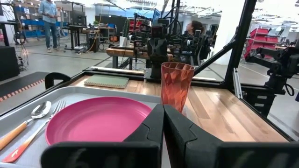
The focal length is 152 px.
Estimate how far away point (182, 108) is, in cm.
43.1
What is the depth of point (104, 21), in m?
5.065
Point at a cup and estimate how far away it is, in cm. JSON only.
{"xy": [177, 88], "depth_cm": 39.5}
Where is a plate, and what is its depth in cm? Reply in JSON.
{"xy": [96, 118], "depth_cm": 41.8}
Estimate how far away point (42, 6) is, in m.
4.440
